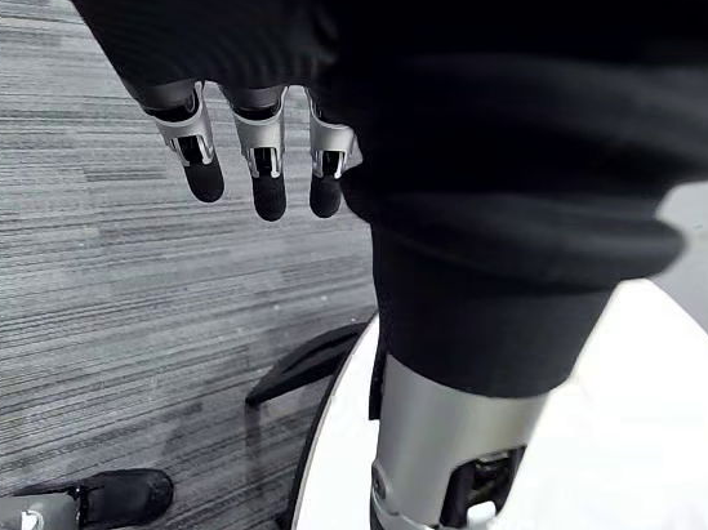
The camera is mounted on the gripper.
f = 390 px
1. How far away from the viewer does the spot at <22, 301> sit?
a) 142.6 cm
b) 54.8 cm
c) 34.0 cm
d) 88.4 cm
b) 54.8 cm
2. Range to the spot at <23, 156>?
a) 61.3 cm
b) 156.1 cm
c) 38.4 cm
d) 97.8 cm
a) 61.3 cm
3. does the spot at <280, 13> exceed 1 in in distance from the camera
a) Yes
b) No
a) Yes
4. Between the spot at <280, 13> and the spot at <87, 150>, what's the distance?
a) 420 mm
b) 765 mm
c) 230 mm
b) 765 mm
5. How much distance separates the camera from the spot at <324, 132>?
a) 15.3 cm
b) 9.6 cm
a) 15.3 cm
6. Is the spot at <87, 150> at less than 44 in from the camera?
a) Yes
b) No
a) Yes
